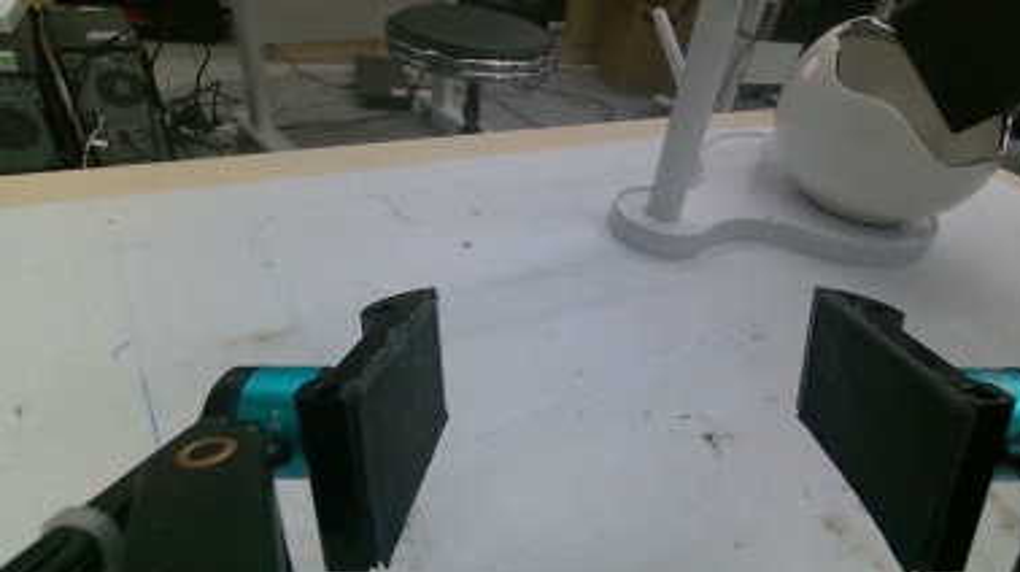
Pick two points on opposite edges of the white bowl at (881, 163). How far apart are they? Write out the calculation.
Actual size ≈ 12.3 cm
Edges: (797, 71), (962, 202)
Size in the image = √((962 − 797)² + (202 − 71)²) = 211 px
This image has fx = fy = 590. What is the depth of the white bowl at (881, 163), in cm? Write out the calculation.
Distance = focal length × actual size / size in the image = 590 × 12.3 / 211 = 34.4 cm
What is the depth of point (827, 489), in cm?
21.7
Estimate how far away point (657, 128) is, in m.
0.49
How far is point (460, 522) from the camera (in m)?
0.18
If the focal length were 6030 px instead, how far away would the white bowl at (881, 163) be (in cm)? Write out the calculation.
Distance = focal length × actual size / size in the image = 6030 × 12.3 / 211 = 351.5 cm
